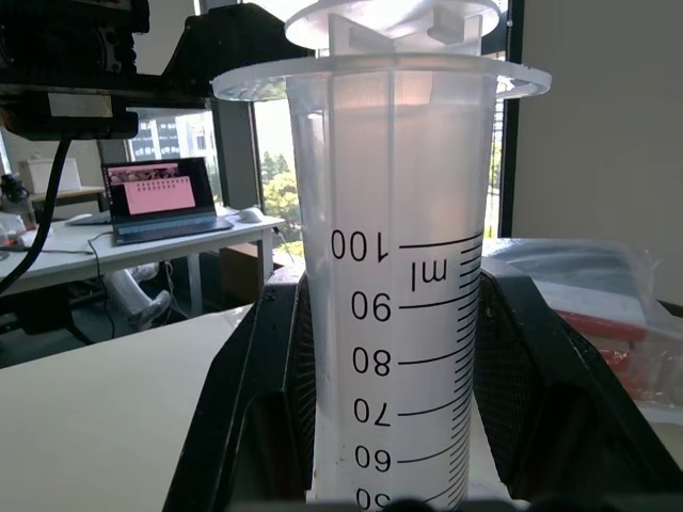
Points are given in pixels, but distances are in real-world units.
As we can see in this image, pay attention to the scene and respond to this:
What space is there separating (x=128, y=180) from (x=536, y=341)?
139.2cm

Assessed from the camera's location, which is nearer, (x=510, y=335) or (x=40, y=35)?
(x=510, y=335)

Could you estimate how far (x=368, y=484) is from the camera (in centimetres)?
8.3

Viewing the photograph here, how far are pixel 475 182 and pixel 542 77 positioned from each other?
0.020m

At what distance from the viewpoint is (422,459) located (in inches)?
3.21

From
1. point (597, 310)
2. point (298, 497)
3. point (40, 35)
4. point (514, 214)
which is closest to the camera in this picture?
point (298, 497)

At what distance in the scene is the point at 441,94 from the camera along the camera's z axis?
64 mm

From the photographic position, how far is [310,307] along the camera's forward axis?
0.084 meters

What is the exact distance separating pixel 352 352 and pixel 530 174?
2.716 feet

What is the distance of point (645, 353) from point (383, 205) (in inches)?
14.47

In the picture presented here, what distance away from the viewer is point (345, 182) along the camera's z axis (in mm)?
68

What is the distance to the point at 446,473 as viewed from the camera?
0.085 metres

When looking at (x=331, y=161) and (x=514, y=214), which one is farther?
(x=514, y=214)

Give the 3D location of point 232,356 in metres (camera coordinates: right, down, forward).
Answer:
(-0.016, 0.016, 0.065)

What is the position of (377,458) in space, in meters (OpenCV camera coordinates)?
(0.008, 0.039, 0.081)

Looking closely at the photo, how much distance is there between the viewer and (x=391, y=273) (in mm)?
69

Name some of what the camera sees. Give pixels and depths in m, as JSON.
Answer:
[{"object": "barrel", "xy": [394, 320], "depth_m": 0.072}]

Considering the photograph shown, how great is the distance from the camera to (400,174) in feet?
0.215
